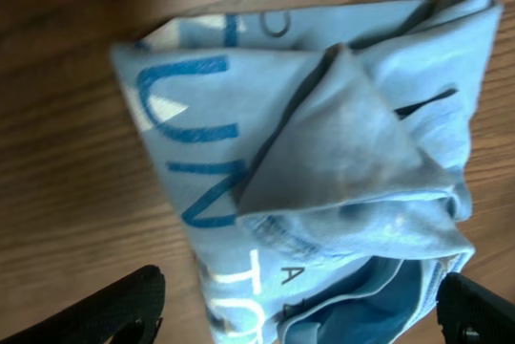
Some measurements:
How far ahead along the tool axis is the blue cloth near (303, 106) from the TCP? Roughly is fine.
=> 5 centimeters
